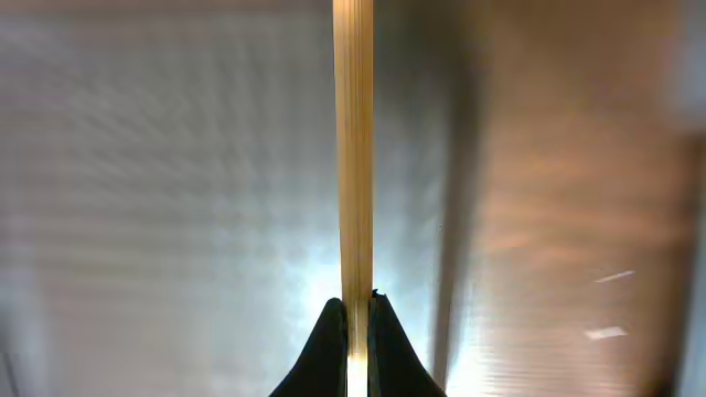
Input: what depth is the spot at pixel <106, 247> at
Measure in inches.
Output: Close to 8 in.
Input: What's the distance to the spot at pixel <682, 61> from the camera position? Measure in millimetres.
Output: Maybe 145 mm.
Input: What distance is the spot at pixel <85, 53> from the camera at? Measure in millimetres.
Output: About 184 mm.
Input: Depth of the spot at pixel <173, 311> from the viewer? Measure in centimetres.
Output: It's about 21 cm away.
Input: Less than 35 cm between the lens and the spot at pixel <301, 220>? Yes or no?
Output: yes
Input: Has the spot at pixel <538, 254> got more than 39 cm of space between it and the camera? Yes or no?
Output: no
